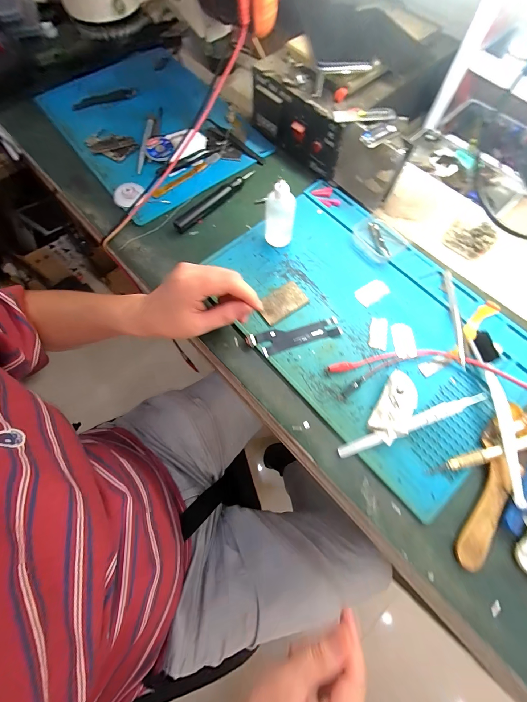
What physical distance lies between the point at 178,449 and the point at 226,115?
55.7 centimetres

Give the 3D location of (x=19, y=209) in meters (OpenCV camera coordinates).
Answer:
(-0.864, -0.502, 1.004)

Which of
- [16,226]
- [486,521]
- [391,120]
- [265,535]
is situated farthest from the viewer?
[16,226]

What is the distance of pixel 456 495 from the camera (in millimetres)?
276

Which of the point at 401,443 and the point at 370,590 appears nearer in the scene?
the point at 401,443

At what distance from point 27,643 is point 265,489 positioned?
2.784ft

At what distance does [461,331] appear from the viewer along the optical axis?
0.332 m

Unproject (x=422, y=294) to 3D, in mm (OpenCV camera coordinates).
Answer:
(196, -69, 350)

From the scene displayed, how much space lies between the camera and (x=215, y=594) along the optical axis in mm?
427

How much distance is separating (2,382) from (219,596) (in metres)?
0.415

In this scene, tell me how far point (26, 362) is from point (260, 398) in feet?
0.873

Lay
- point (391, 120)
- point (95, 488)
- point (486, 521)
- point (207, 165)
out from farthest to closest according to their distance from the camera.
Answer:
point (207, 165), point (391, 120), point (95, 488), point (486, 521)

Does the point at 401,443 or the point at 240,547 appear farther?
the point at 240,547

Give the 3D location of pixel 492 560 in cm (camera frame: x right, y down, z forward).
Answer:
(21.0, 19.2, 26.0)

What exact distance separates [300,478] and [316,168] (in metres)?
0.662

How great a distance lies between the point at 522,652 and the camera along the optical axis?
23.7cm

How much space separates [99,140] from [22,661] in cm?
59.0

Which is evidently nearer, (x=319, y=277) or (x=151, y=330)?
(x=151, y=330)

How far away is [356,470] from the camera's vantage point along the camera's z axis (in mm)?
285

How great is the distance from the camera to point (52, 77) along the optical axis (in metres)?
0.496

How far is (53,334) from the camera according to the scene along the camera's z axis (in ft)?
1.206

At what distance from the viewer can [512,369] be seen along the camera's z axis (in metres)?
0.317

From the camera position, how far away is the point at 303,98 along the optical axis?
0.356m
